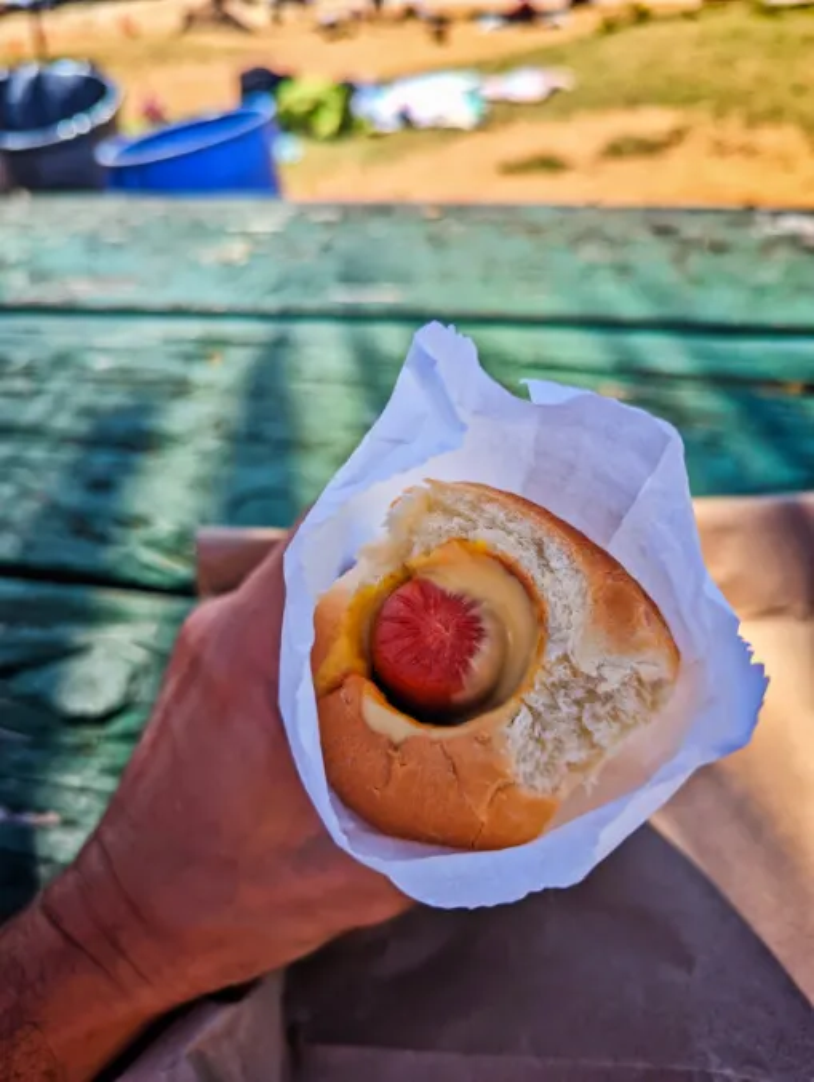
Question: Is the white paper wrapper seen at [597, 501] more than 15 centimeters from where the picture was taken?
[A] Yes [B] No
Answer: A

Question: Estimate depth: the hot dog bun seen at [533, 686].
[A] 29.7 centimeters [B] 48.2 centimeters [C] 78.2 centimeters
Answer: A

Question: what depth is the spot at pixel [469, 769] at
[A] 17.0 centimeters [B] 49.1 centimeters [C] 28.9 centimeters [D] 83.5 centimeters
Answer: C

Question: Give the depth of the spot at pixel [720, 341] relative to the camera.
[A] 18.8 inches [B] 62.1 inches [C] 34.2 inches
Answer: A

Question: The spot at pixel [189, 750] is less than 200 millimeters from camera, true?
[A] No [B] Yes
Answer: A

